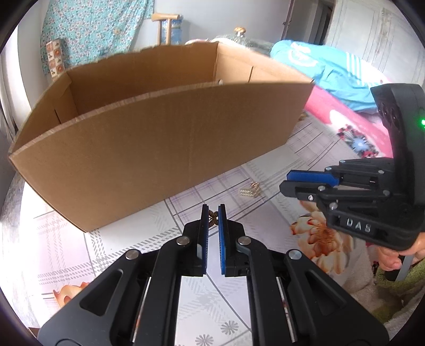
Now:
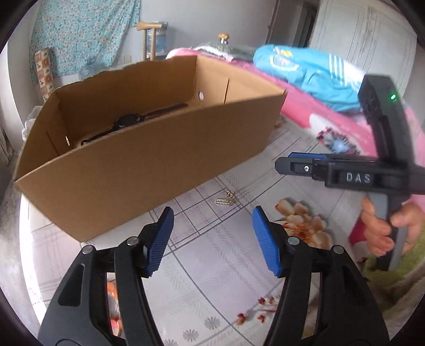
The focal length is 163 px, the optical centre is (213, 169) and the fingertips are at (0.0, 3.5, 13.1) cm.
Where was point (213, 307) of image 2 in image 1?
[232, 310]
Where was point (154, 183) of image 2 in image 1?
[175, 167]
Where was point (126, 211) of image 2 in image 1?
[138, 198]
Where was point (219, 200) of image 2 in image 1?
[243, 191]
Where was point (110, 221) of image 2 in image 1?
[119, 210]
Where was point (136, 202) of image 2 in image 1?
[151, 189]
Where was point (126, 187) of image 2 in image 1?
[143, 169]
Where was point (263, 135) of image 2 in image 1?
[288, 126]
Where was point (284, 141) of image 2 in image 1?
[306, 135]
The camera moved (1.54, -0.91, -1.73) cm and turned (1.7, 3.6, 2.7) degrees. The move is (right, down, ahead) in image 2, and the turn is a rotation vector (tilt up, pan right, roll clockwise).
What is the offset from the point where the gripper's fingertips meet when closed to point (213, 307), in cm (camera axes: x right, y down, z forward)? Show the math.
Match in image 1: (232, 310)
Lens distortion: too large to triangulate
Depth by eye ≈ 11.2 cm
Right of the camera ≈ 0.0 cm
Down from the camera ≈ 12.9 cm
From the fingertips = (right, down, depth) - fingertips = (0.0, 12.9, 11.2) - (0.0, 3.5, 13.1) = (0.0, 9.4, -1.9) cm
Between the fingers? no
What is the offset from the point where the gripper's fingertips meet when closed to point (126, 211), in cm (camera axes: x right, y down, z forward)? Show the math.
Match in image 1: (138, 198)
Lens distortion: too large to triangulate
Depth by eye ≈ 14.2 cm
Right of the camera ≈ -8.7 cm
Down from the camera ≈ 4.1 cm
From the fingertips = (right, down, depth) - fingertips = (-8.7, 4.1, 14.2) - (0.0, 3.5, 13.1) = (-8.7, 0.6, 1.1) cm
Between the fingers? no
